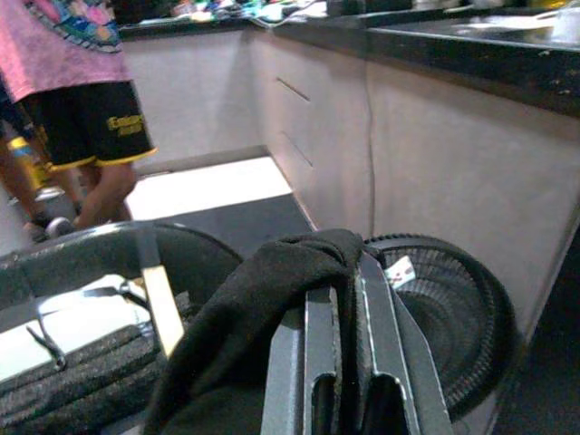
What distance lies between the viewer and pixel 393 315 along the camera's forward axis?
7.3 centimetres

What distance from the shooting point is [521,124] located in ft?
1.33

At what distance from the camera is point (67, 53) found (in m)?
0.97

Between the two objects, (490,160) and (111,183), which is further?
(111,183)

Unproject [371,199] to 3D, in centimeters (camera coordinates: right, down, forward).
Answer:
(18.2, -4.3, 85.1)

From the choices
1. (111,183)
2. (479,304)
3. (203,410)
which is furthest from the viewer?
(111,183)

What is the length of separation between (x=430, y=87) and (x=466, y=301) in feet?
1.04

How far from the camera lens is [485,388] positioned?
0.51 meters

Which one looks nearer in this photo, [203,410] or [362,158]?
[203,410]

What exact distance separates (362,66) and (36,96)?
906 millimetres

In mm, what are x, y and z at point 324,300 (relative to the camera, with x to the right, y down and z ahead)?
(7, 17, 77)

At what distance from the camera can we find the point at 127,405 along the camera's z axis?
0.34 m

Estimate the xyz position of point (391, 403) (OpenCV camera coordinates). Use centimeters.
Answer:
(1.7, 3.1, 6.1)

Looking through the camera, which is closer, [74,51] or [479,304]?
[479,304]

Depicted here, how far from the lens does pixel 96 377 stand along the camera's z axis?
0.34m

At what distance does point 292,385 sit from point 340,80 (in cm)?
90.6

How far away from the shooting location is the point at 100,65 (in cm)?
101.1

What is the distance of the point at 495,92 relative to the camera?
42.8cm

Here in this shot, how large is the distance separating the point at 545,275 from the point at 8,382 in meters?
0.57

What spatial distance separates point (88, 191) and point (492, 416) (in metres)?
1.27

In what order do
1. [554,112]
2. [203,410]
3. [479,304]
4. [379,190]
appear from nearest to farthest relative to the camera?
[203,410], [554,112], [479,304], [379,190]

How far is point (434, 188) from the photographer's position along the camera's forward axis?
23.43 inches

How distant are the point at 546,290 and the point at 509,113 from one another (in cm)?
20.2
